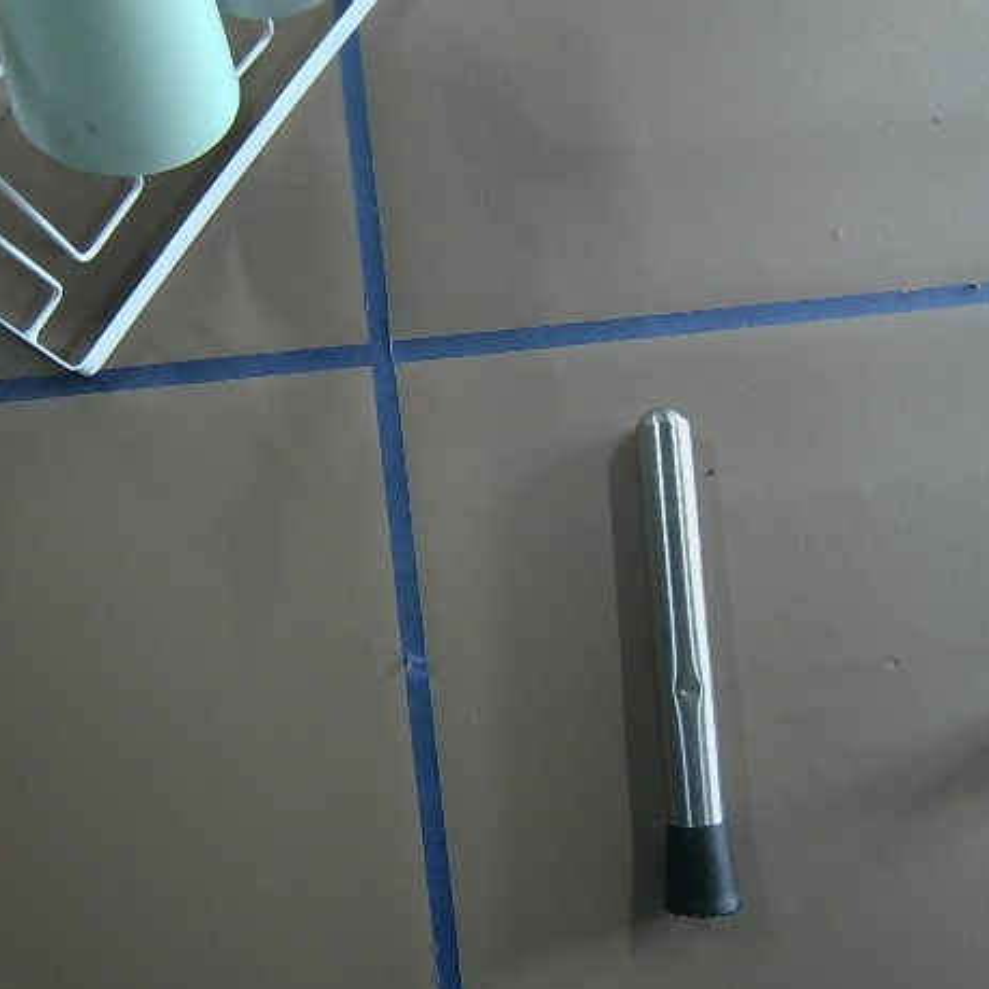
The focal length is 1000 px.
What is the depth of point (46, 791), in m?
0.41
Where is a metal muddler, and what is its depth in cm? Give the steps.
Location: (701, 871)
Edge pixels: (673, 410), (704, 917)
Span in pixels = √((704 - 673)² + (917 - 410)²) = 508 px
Physical span ≈ 20.7 cm
Depth = focal length × physical span / span in pixels = 1000 × 20.7 / 508 = 40.7 cm
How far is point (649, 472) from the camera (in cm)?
42.5
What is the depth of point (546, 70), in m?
0.45
